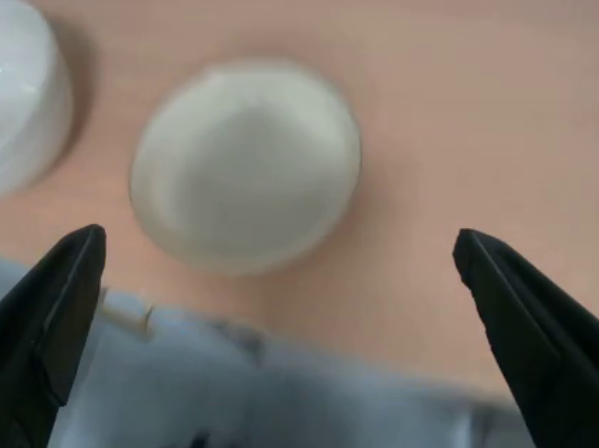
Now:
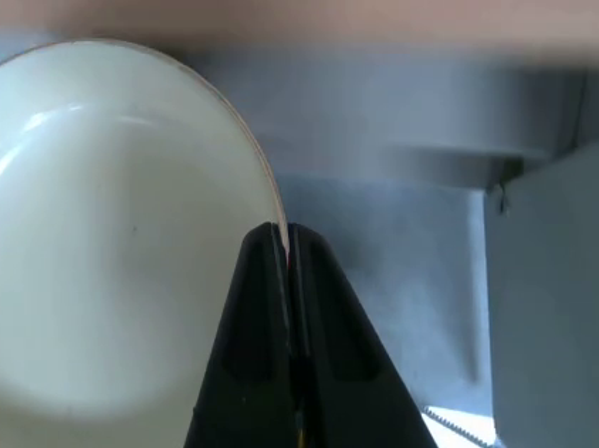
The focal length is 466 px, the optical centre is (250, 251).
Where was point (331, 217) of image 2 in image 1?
[325, 413]
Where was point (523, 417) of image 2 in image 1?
out of view
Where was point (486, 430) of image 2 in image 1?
out of view
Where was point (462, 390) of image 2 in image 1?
out of view
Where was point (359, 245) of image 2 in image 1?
[349, 447]
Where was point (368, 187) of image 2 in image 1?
[363, 390]
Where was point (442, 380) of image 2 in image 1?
out of view
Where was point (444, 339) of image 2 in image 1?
out of view
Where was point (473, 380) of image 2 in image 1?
out of view
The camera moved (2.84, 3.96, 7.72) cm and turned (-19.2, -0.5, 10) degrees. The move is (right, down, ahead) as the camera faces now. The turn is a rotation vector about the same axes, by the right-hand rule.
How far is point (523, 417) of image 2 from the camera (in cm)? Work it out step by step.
In image 1: out of view, so can't triangulate
Depth ≈ 60.2 cm
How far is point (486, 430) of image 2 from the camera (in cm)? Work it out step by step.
In image 1: out of view, so can't triangulate
Depth ≈ 86.2 cm
